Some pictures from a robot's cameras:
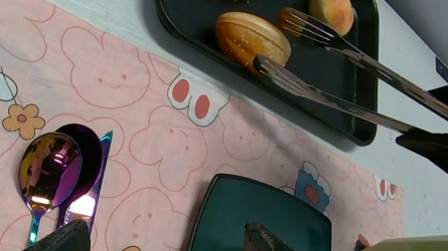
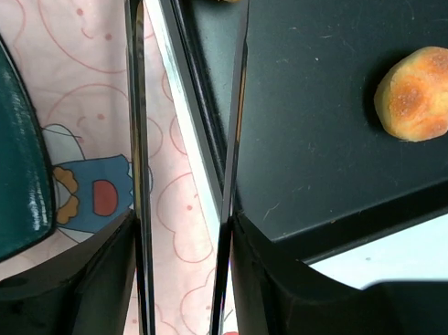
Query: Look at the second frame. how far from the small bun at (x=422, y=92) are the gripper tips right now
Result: Estimated at 0.192 m.
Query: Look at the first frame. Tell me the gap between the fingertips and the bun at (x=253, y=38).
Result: About 0.259 m straight-line.
